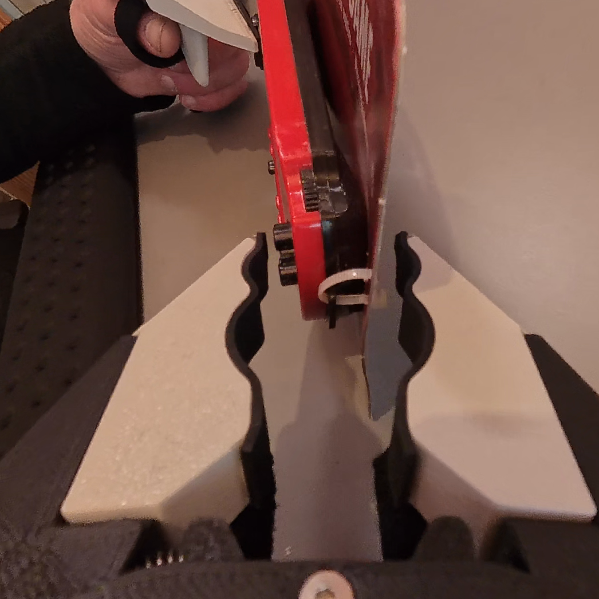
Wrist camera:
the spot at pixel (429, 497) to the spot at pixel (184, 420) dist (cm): 4.1
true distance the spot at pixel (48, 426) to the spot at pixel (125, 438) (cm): 1.3
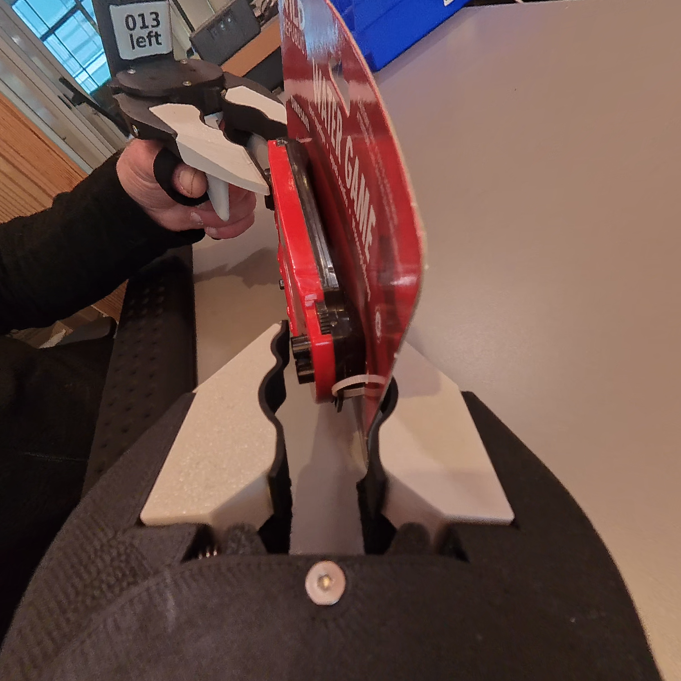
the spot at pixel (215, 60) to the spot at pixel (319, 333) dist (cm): 81.1
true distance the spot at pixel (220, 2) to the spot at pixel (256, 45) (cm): 622.0
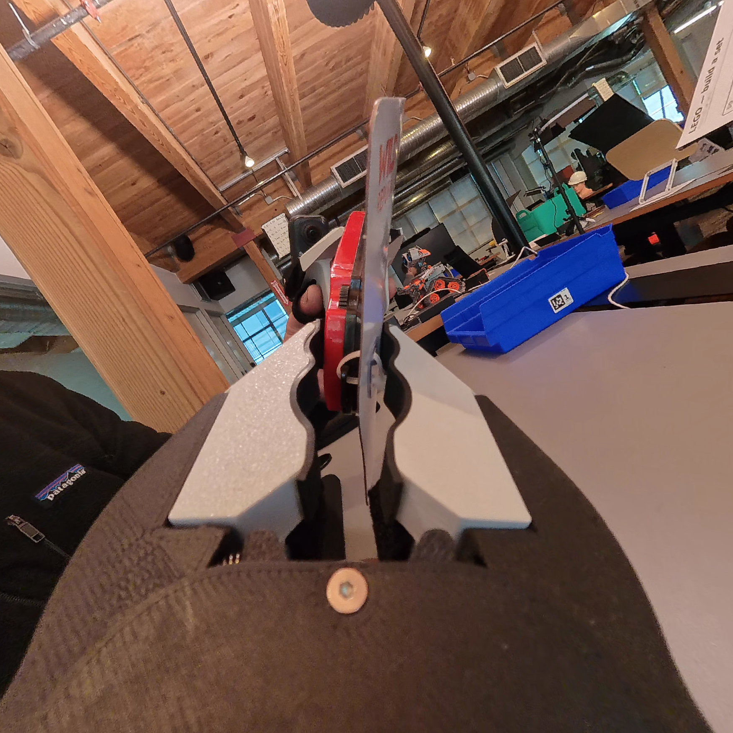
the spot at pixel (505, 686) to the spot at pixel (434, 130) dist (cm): 599.4
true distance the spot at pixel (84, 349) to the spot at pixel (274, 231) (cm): 245.3
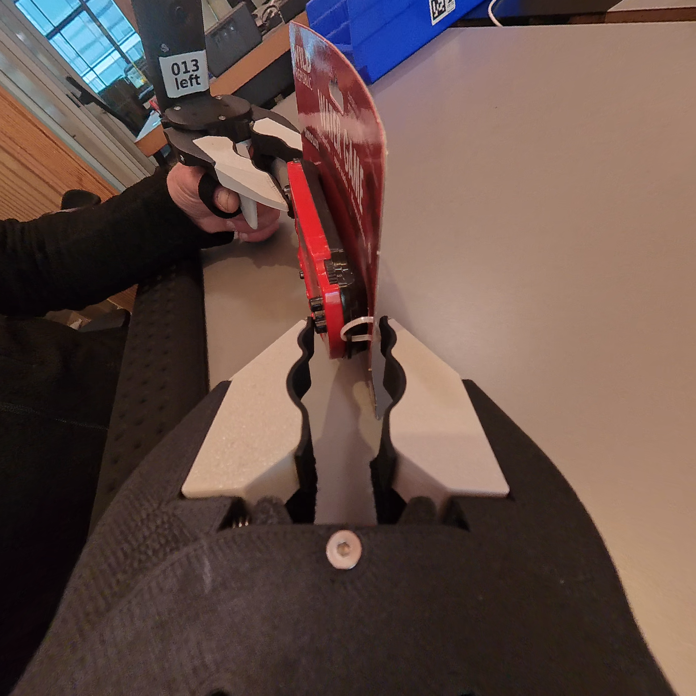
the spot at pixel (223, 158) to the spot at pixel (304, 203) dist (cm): 11.4
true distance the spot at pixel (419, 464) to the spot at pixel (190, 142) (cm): 28.8
